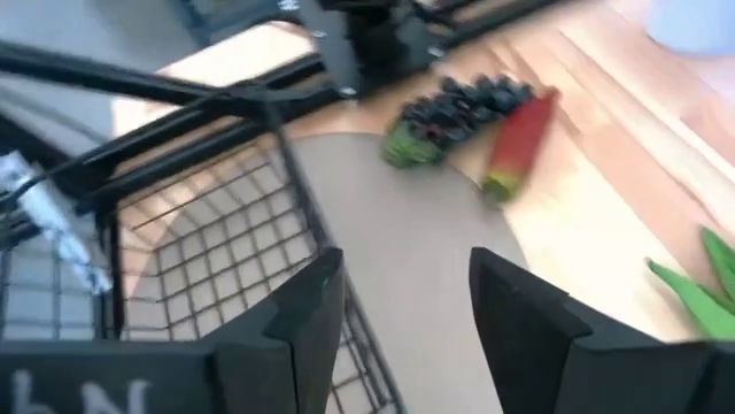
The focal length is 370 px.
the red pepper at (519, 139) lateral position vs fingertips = Right: 12.8 cm.
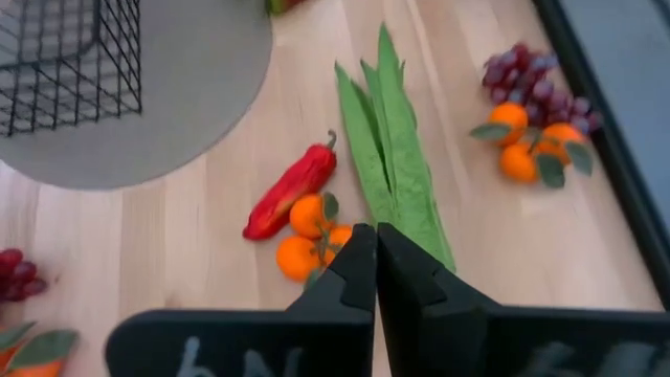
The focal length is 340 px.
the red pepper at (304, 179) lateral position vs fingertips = Left: 4.0 cm.
